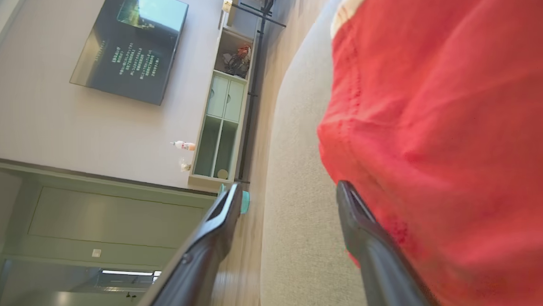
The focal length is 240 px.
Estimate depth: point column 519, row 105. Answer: 0.3 ft
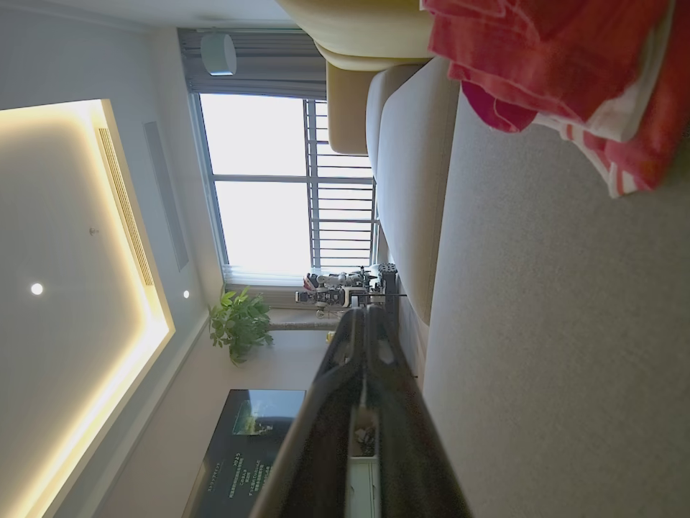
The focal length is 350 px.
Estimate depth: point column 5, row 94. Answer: 6.6 ft
